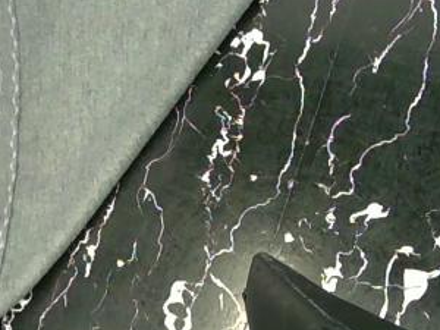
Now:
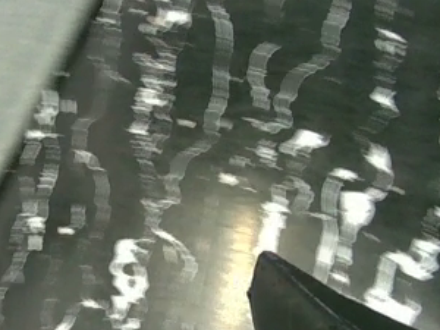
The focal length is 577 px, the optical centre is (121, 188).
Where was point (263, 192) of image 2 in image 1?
[323, 257]
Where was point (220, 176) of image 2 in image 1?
[279, 233]
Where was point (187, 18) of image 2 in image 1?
[260, 76]
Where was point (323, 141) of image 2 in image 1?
[383, 212]
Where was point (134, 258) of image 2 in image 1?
[180, 299]
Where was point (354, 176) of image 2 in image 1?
[410, 251]
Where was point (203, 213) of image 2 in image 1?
hidden
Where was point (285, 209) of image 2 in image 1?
[338, 273]
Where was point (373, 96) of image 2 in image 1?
out of view
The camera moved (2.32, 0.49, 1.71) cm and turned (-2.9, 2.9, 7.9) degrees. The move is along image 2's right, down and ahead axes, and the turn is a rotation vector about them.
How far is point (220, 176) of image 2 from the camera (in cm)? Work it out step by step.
Match in image 1: (279, 233)
Lens distortion: small
Corrected for the turn = (279, 233) rotated by (2.9, -2.9, -7.9) degrees = (250, 184)
Disparity in x = 250 − 220 = 30 px
Pixels from centre = 250 − 121 = 129 px
Depth = (focal length × move right − pixels from centre × move ahead) / disparity = (577 × 2.32 − 129 × 1.71) / 30 = (1338.64 − 220.59) / 30 = 1118.05 / 30 = 37.3 cm
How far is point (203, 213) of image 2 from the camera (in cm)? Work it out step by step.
Match in image 1: hidden, so can't triangulate
Estimated depth ≈ 37.8 cm
